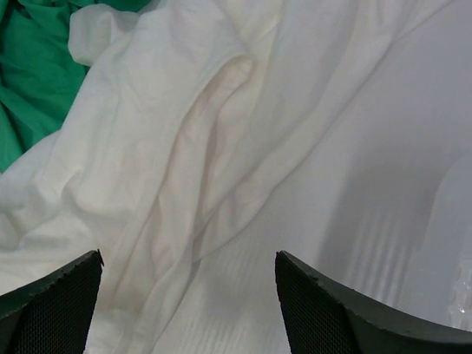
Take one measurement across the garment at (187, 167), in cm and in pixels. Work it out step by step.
Physical span ~ 17.1 cm
Opposite edges: (84, 82), (250, 219)
Span in pixels = sqrt((250 - 84)**2 + (219 - 82)**2) = 215 px
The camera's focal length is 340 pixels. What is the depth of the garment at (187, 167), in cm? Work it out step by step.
Depth = focal length * physical span / span in pixels = 340 * 17.1 / 215 = 27.0 cm
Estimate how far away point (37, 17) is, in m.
0.300
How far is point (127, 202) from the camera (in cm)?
26.6
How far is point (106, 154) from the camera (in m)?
0.259
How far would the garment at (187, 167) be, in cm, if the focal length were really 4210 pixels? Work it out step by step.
Depth = focal length * physical span / span in pixels = 4210 * 17.1 / 215 = 334.8 cm
